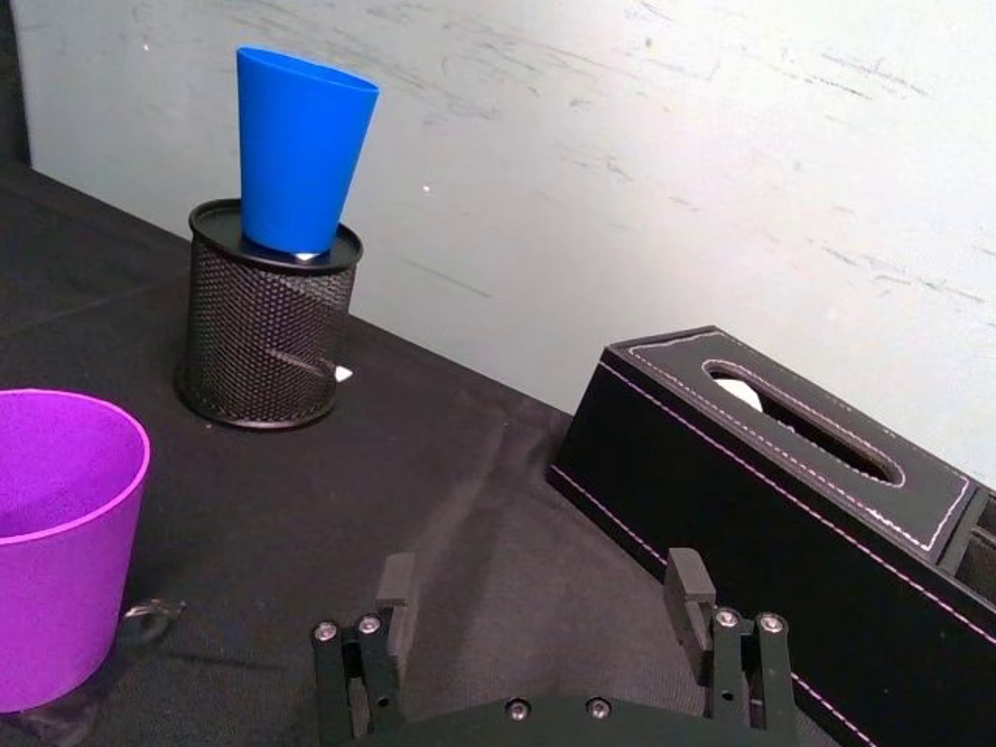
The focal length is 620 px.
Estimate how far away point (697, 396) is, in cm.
30.5
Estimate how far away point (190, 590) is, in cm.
23.5
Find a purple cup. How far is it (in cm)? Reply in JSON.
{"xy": [73, 452], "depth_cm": 19.3}
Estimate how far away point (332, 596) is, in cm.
25.3
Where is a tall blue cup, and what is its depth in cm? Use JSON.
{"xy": [305, 112], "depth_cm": 26.0}
